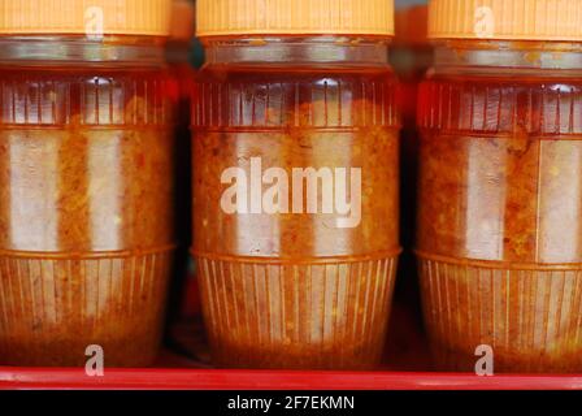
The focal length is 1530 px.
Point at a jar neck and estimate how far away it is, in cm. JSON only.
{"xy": [298, 51], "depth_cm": 57.5}
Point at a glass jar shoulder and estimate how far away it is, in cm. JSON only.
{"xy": [294, 96], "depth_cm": 56.9}
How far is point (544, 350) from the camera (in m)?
0.581
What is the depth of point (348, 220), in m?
0.579
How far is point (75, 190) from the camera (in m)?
0.578
